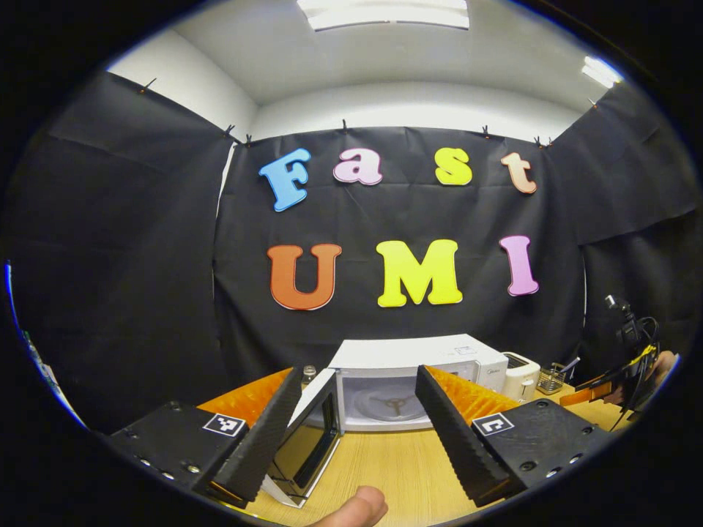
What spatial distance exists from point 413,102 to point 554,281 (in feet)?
4.33

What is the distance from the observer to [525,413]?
5.6 cm

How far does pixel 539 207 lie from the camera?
0.79 metres

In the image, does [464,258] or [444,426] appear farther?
[464,258]

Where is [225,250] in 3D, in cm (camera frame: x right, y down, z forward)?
(-52.8, -6.2, 88.4)

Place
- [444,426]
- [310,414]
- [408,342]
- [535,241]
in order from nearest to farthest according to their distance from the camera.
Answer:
1. [444,426]
2. [310,414]
3. [408,342]
4. [535,241]

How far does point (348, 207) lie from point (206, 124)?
2.884ft

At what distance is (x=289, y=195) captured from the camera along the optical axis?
0.96 m

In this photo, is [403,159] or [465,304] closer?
[465,304]

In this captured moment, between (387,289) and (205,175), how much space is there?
961 mm

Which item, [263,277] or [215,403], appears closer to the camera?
[215,403]

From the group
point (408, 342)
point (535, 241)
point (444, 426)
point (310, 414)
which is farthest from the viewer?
point (535, 241)

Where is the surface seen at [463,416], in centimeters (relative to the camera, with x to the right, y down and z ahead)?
(4.8, 7.6, 7.3)

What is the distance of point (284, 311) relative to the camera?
857 mm

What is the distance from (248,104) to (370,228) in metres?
1.80

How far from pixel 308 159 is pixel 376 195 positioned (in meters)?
0.38

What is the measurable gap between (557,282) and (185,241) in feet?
5.11

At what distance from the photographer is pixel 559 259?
29.20 inches

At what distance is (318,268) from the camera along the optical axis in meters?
0.89

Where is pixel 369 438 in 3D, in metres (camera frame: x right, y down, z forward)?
(0.035, 0.464, 0.401)

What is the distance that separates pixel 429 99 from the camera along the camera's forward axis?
3.380ft

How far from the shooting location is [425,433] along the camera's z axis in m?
0.39

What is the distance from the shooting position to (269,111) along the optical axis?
4.665 ft
